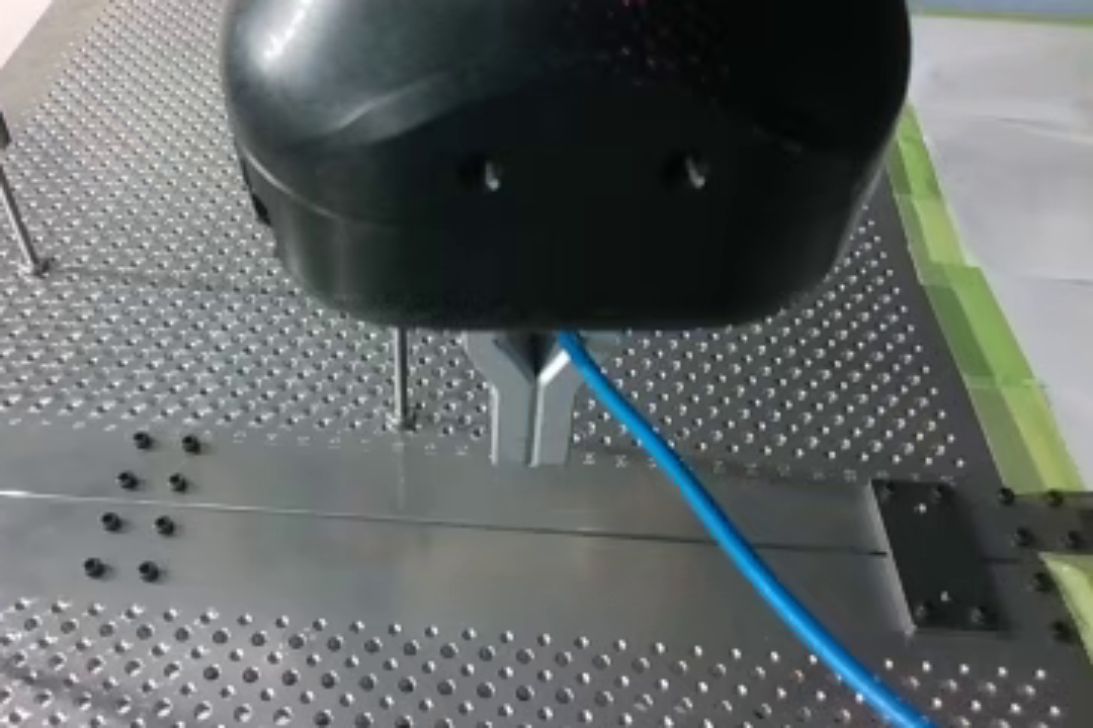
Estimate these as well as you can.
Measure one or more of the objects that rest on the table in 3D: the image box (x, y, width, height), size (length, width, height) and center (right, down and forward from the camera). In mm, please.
- thin metal rod: [392, 328, 21, 103]; [19, 10, 66]; [-88, 12, 563] mm

